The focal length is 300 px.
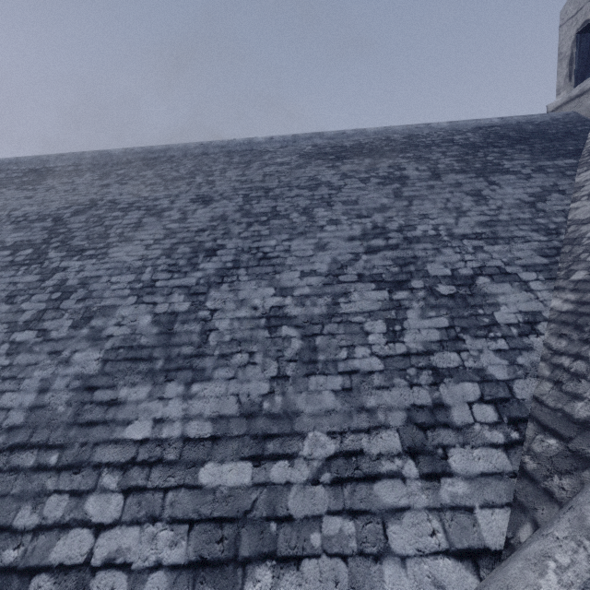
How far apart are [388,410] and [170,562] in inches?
98.7

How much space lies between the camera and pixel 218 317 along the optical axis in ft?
13.9

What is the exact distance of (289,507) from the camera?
9.22 ft

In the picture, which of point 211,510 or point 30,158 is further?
point 30,158

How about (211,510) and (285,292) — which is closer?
(211,510)

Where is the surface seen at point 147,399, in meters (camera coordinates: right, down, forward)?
(-1.77, 1.26, 3.55)

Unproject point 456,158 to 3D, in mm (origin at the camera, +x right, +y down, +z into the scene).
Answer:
(3636, -3076, 6629)

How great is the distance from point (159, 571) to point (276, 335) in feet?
8.29

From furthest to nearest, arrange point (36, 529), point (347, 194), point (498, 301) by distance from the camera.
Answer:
point (347, 194) → point (498, 301) → point (36, 529)

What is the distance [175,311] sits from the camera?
14.3ft

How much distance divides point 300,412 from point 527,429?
2388mm

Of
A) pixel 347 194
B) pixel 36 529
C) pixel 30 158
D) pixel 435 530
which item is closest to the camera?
pixel 435 530

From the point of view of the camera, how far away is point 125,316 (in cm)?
436

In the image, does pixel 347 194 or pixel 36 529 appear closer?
pixel 36 529

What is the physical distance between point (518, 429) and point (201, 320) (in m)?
4.00

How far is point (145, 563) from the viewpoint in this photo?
103 inches

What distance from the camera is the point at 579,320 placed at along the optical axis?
3.53 meters

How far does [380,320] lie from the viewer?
405 centimetres

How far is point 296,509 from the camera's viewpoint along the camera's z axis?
2.80 meters

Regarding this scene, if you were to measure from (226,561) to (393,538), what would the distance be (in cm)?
149

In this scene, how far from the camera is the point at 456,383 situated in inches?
136

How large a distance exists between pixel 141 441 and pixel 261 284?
98.8 inches

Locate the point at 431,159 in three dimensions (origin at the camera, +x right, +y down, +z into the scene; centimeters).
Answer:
(311, -309, 670)
